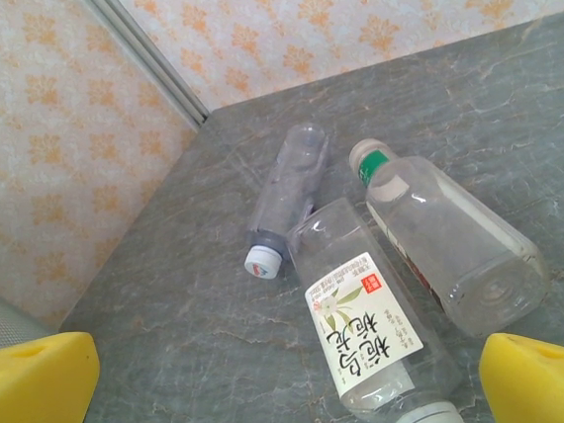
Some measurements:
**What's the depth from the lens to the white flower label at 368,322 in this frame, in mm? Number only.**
241

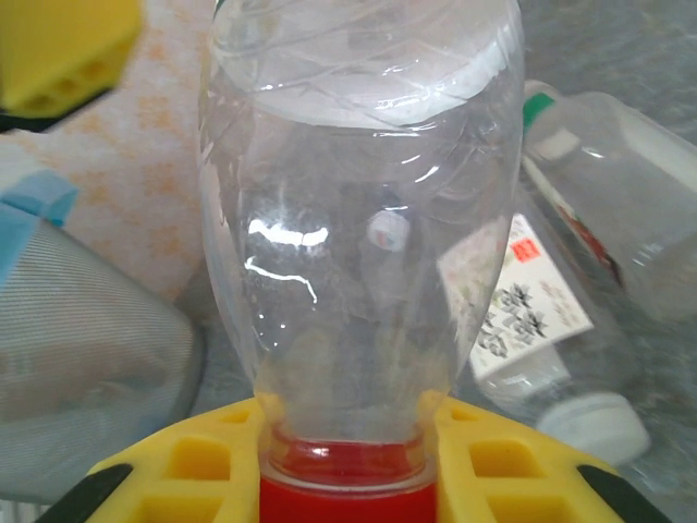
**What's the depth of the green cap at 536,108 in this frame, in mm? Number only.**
289

